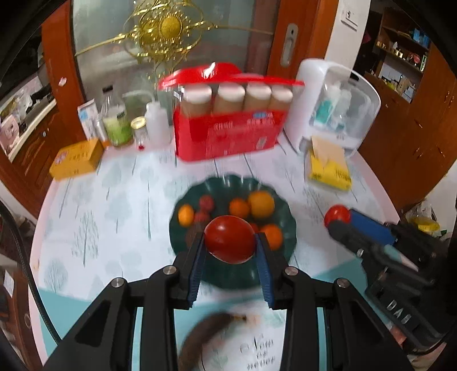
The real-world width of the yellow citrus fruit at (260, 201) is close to 5 cm.
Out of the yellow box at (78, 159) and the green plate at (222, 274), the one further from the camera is the yellow box.
